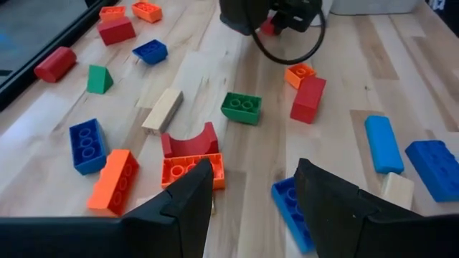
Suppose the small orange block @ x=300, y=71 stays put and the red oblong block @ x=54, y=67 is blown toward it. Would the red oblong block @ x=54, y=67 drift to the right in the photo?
yes

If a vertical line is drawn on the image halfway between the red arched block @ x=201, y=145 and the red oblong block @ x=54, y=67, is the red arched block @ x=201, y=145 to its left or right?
right

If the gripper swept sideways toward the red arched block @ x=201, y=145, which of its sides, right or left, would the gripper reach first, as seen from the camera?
right

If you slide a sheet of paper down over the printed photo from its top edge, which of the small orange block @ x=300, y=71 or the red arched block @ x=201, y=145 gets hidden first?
the small orange block

